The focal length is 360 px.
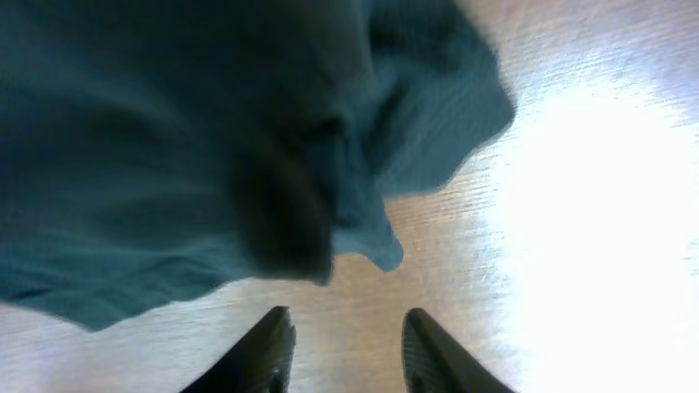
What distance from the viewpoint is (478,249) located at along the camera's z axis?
15.6cm

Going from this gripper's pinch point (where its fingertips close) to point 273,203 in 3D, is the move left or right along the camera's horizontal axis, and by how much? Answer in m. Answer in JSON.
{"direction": "left", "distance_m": 0.031}

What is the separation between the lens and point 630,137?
0.12m

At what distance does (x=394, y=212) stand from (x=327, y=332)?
3.38 inches

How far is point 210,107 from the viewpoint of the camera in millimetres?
132

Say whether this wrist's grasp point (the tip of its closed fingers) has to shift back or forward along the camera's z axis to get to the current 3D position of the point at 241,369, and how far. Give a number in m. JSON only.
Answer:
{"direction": "back", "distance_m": 0.035}

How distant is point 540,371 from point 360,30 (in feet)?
0.66

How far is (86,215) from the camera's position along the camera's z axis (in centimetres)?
15.9

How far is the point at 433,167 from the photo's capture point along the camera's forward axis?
0.448ft

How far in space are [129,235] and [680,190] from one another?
0.23 metres

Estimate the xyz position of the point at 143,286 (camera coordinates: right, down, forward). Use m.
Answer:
(-0.106, 0.048, 0.184)

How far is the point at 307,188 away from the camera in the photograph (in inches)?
5.69

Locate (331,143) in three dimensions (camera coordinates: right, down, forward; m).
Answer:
(-0.006, -0.020, 0.134)

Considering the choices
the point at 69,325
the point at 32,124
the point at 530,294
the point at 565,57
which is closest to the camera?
the point at 565,57

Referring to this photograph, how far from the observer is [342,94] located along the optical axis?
0.12m

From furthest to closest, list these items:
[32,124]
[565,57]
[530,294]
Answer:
[530,294] → [32,124] → [565,57]

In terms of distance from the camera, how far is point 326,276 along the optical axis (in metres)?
0.17

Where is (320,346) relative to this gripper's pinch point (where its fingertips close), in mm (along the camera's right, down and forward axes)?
(-14, 50, 104)

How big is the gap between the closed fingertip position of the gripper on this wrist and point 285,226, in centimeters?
6.8

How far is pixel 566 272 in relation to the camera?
15.9 cm

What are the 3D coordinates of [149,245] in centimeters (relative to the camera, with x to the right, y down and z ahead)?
(-9.2, 2.3, 16.4)

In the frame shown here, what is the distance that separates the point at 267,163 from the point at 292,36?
0.05 metres

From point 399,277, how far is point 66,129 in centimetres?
15.5

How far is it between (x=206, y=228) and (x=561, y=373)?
20.5 centimetres

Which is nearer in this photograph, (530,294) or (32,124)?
(32,124)

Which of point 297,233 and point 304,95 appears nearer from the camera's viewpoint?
point 304,95
